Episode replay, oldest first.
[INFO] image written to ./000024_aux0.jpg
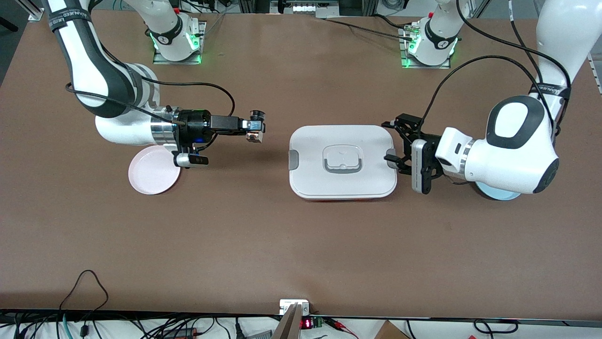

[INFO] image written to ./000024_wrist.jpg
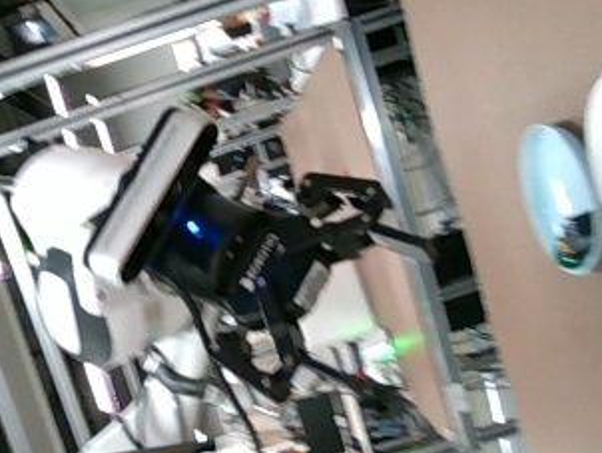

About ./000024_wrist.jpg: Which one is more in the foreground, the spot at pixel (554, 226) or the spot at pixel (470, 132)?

spot at pixel (554, 226)

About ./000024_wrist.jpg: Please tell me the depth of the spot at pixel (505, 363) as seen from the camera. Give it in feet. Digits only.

4.8

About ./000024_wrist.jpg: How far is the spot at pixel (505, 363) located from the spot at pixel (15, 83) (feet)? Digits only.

3.4

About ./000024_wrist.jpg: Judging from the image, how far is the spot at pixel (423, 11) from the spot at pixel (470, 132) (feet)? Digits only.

0.7

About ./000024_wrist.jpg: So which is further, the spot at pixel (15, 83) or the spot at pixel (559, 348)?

spot at pixel (15, 83)

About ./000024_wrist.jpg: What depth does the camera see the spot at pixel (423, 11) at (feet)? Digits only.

4.4

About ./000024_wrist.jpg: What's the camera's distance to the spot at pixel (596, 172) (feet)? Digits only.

1.7

